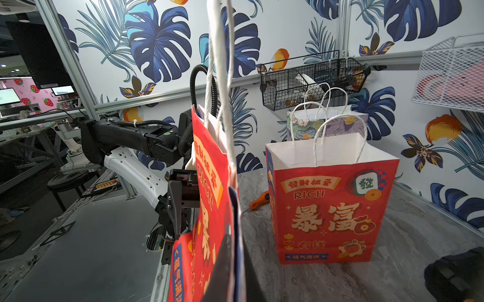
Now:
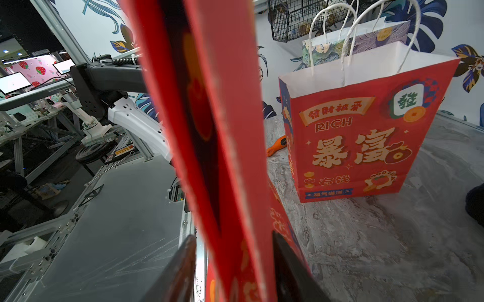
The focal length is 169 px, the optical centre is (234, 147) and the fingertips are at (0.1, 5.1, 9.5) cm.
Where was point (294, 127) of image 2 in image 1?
[276, 192]
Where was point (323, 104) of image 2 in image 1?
[300, 177]
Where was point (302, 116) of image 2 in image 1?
[283, 185]
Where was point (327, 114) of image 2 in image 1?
[304, 185]
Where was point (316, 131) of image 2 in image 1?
[295, 198]
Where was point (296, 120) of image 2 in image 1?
[278, 187]
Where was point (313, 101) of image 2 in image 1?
[292, 174]
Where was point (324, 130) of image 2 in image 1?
[302, 199]
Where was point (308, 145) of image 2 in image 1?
[288, 209]
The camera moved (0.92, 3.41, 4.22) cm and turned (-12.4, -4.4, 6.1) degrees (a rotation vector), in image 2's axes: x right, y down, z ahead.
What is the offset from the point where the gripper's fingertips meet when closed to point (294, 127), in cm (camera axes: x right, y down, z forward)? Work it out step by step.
Same point in image 1: (276, 192)
Lens distortion: small, but non-square pixels can throw off triangulation
Depth ≈ 29.7 cm
Right of the camera = (x - centre x) * depth / focal length = (294 - 234) * 29.7 / 169 = 10.5 cm
Down from the camera = (y - centre y) * depth / focal length = (127 - 147) * 29.7 / 169 = -3.5 cm
From the fingertips = (right, down, depth) - fingertips = (10.5, -3.5, 29.7) - (0.1, 5.1, 9.5) = (10.4, -8.6, 20.2) cm
Is that point where the fingertips would close? no
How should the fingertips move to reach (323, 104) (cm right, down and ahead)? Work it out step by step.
Same point in image 1: (300, 177)
Lens distortion: small, but non-square pixels can throw off triangulation
Depth ≈ 26.7 cm
Right of the camera ≈ 14.1 cm
Down from the camera ≈ -6.4 cm
From the fingertips = (right, down, depth) - fingertips = (14.1, -6.4, 26.7) - (0.1, 5.1, 9.5) = (14.0, -11.5, 17.2) cm
Is that point where the fingertips would close? no
